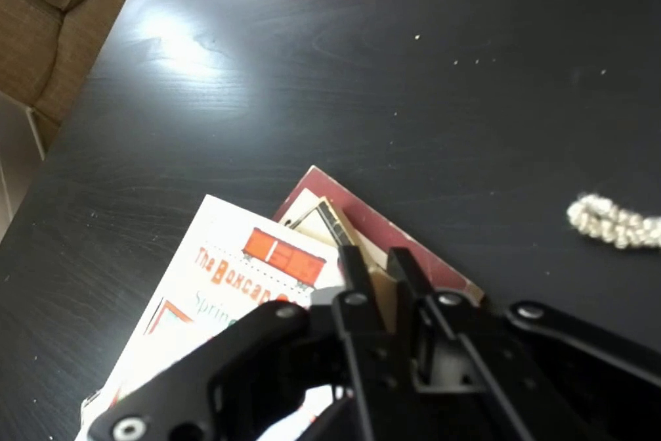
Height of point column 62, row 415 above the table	0 mm
